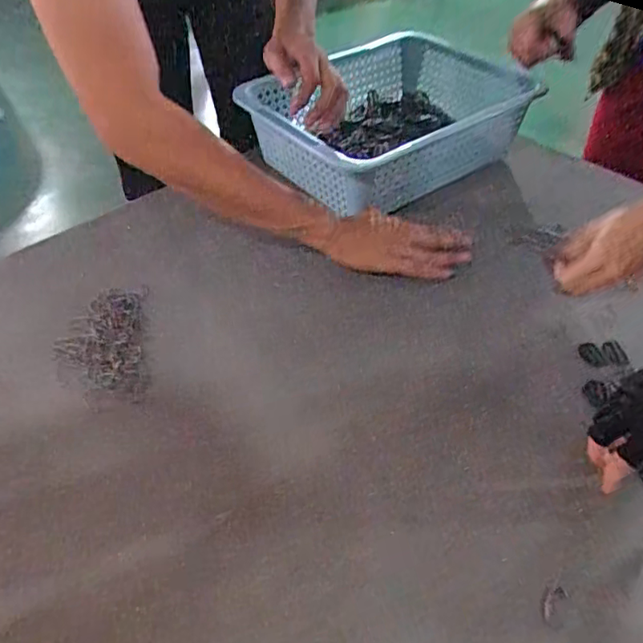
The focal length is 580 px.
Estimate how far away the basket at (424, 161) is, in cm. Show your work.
Edge pixels: (268, 165), (532, 77)
Physical size ~ 41.4 cm
Size in the image = sqrt((532 - 268)**2 + (165 - 77)**2) = 278 px
Depth = focal length * physical size / size in the image = 580 * 41.4 / 278 = 86.4 cm
